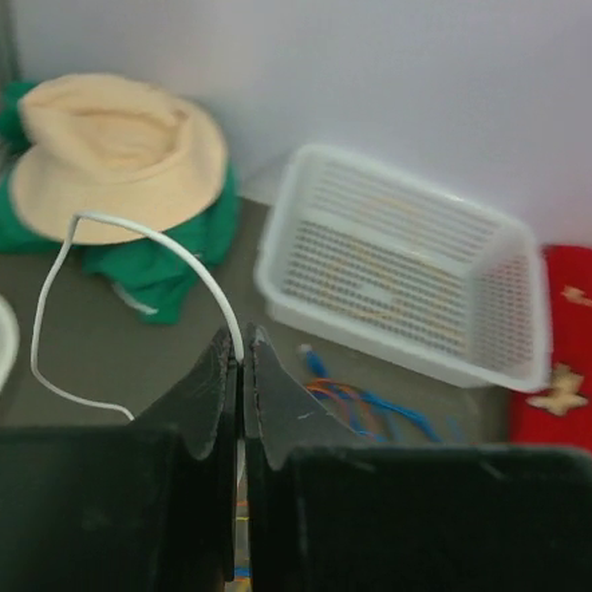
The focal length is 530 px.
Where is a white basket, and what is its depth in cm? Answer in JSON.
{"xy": [414, 276], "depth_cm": 75.1}
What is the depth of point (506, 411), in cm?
66.6
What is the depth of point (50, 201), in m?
0.551
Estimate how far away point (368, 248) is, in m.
0.762
